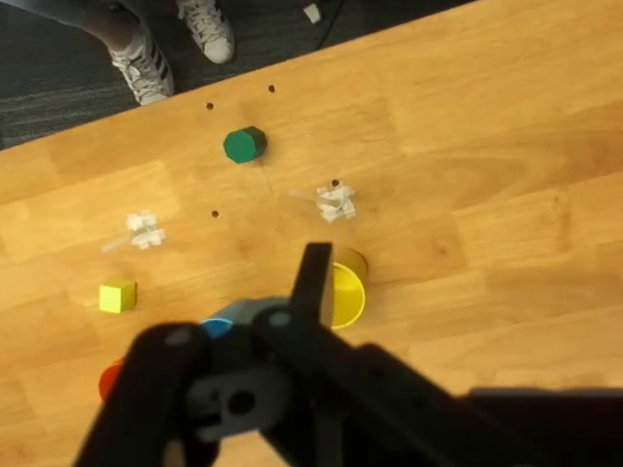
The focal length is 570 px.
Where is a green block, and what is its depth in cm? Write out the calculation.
Location: (244, 145)
Opposite edges: (224, 150), (265, 140)
Size in pixels = sqrt((265 - 224)**2 + (150 - 140)**2) = 42 px
Real size ~ 4.7 cm
Depth = focal length * real size / size in pixels = 570 * 4.7 / 42 = 63.8 cm
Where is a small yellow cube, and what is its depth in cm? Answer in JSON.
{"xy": [117, 297], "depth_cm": 72.3}
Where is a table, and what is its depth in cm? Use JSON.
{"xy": [576, 108], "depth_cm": 61.5}
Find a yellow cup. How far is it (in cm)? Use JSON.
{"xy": [348, 295], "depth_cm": 66.6}
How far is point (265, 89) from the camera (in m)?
0.663
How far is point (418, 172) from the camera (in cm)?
65.8
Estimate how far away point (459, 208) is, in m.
0.660
